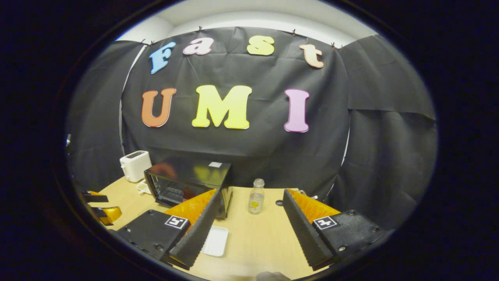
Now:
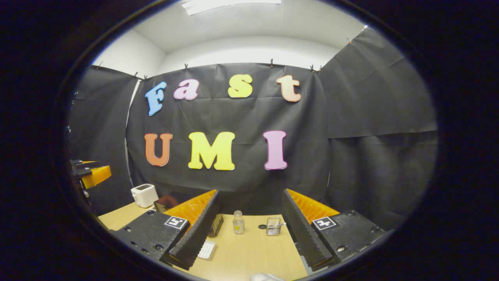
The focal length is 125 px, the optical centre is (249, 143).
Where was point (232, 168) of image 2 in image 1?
[246, 126]
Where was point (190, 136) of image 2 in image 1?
[198, 89]
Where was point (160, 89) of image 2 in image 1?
[167, 49]
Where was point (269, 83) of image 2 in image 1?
[292, 47]
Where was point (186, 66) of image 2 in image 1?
[200, 28]
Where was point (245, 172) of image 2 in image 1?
[261, 132]
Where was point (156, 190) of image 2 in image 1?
[150, 156]
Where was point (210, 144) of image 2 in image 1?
[222, 98]
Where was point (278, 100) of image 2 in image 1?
[301, 63]
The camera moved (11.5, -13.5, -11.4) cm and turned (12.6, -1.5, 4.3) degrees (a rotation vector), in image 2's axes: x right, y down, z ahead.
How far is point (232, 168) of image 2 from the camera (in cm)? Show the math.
In image 1: (246, 126)
Lens distortion: small
Without the rotation = (246, 126) rotated by (-12.6, 1.5, -4.3) degrees = (249, 154)
Parallax in x = 249 - 232 = 17 px
Pixels from centre = 249 - 249 = 0 px
Depth = (focal length × move right - pixels from centre × move ahead) / parallax = (125 × 11.5 - 0 × (-11.4)) / 17 = (1437.5 - 0) / 17 = 1437.5 / 17 = 84.6 cm
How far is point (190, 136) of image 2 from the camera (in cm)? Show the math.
In image 1: (198, 89)
Lens distortion: too large to triangulate
Estimated depth ≈ 85.0 cm
